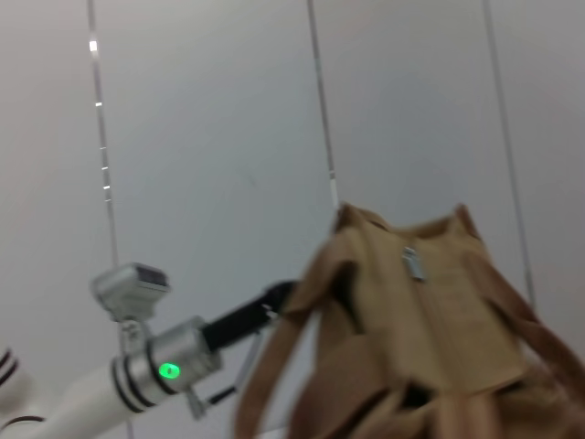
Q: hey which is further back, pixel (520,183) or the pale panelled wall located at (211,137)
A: The pale panelled wall located at (211,137) sits farther back.
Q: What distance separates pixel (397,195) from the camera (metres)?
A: Approximately 0.837 m.
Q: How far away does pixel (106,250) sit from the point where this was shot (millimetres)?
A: The camera is 877 mm from pixel (106,250).
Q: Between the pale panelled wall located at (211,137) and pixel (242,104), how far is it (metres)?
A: 0.075 m
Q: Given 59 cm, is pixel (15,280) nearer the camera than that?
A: no
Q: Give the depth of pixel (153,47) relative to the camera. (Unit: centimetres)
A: That's 91.0 cm.
